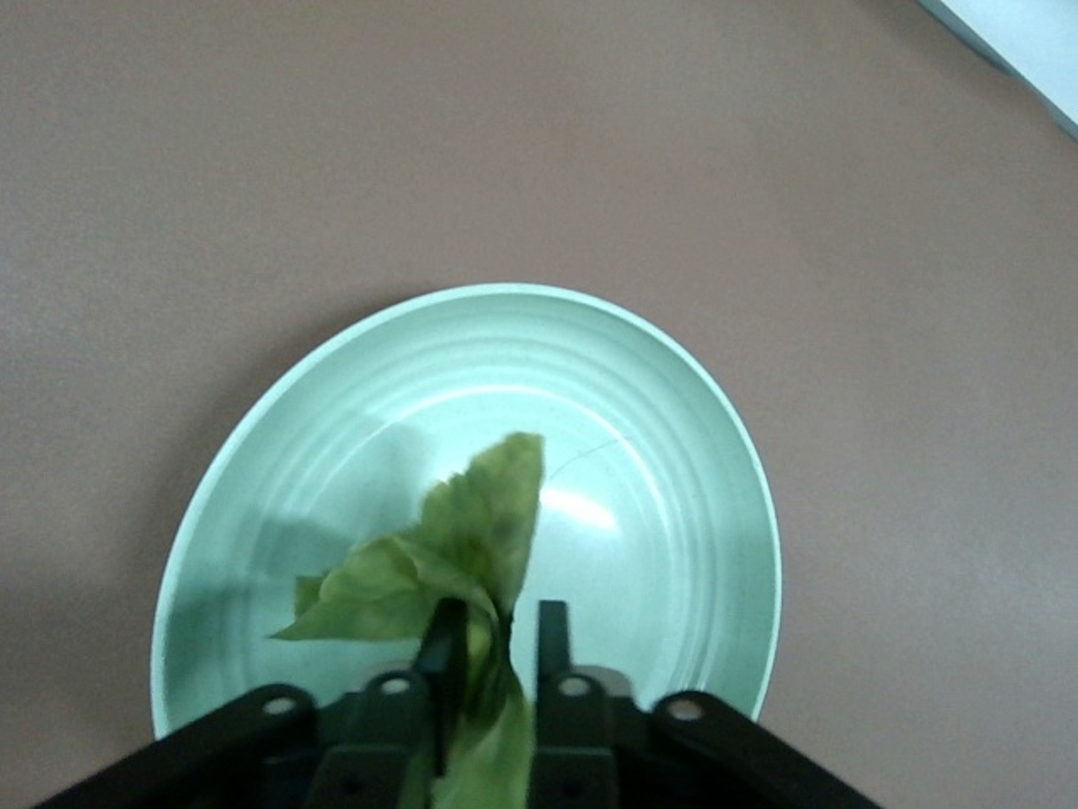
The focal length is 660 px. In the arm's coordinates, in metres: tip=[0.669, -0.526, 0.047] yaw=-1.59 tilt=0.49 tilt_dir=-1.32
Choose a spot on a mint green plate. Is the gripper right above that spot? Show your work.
Mint green plate: at (674, 455)
Spot straight below the gripper: (446, 616)
Offset right in the picture: about 0.075 m
Offset up in the picture: about 0.048 m
Picture right, in the arm's axes = (cos(yaw), sin(yaw)) = (cos(-1.59), sin(-1.59)) = (-0.019, -1.000)
Picture up, in the arm's axes = (-sin(yaw), cos(yaw)) = (1.000, -0.019)
Move = offset right * picture right + offset up * picture up = 0.075 * (-0.019, -1.000) + 0.048 * (1.000, -0.019) = (0.047, -0.076) m
New position = tip + move = (0.669, -0.526) + (0.047, -0.076) = (0.716, -0.602) m
Length of the move = sqrt(0.047^2 + (-0.076)^2) = 0.089 m
Lined up (within 0.02 m)? 0.089 >= 0.02, so no
